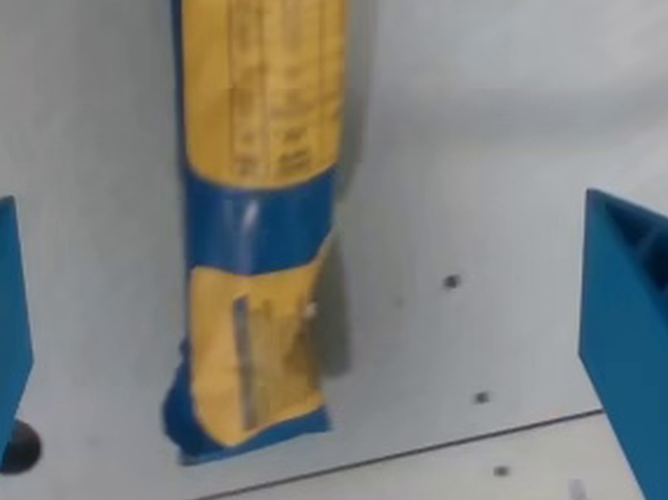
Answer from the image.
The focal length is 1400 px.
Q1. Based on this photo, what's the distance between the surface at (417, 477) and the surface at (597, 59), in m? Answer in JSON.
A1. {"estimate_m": 0.126}

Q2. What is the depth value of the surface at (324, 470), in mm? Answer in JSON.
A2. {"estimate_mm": 377}

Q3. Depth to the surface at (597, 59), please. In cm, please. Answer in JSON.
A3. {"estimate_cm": 32.1}

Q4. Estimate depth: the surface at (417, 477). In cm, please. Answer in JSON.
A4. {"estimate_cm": 37.9}

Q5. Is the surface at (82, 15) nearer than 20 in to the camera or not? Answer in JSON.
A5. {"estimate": true}

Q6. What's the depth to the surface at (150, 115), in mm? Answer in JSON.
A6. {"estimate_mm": 323}

